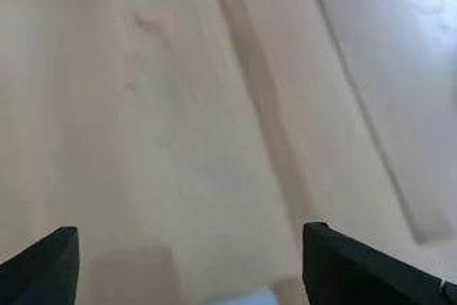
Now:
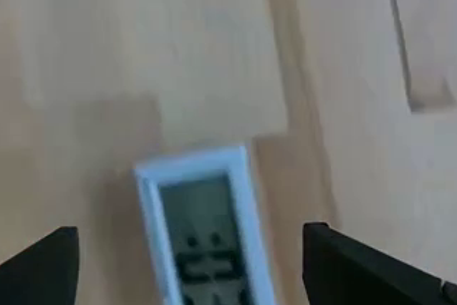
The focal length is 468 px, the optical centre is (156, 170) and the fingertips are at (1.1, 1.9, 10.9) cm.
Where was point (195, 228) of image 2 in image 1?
out of view
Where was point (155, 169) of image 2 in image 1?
out of view
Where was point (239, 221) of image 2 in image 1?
out of view
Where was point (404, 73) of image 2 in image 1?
[403, 211]
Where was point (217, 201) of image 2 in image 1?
out of view
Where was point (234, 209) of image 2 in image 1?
out of view
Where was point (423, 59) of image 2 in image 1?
[416, 195]
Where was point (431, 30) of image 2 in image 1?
[417, 168]
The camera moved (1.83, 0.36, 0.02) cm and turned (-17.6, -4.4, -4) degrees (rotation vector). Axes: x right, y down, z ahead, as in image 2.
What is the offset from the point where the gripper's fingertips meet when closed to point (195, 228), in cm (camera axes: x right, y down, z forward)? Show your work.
Same point in image 1: out of view, so can't triangulate
Depth by eye ≈ 15.2 cm
Right of the camera = (x - centre x) · depth / focal length = (195 - 156) · 15.2 / 468 = 1.3 cm
Down from the camera = (y - centre y) · depth / focal length = (228 - 170) · 15.2 / 468 = 1.9 cm
Offset = (right, down, depth) - fingertips = (1.3, 1.9, 15.2) - (1.1, 1.9, 10.9) = (0.2, 0.0, 4.3) cm
Would closing now pinch that exact spot? no
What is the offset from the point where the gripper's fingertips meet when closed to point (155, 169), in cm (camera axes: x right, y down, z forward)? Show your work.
Same point in image 1: out of view, so can't triangulate
Depth by eye ≈ 15.1 cm
Right of the camera = (x - centre x) · depth / focal length = (155 - 156) · 15.1 / 468 = 0.0 cm
Down from the camera = (y - centre y) · depth / focal length = (169 - 170) · 15.1 / 468 = 0.0 cm
Offset = (right, down, depth) - fingertips = (0.0, 0.0, 15.1) - (1.1, 1.9, 10.9) = (-1.1, -1.9, 4.2) cm
Would closing now pinch that exact spot? no
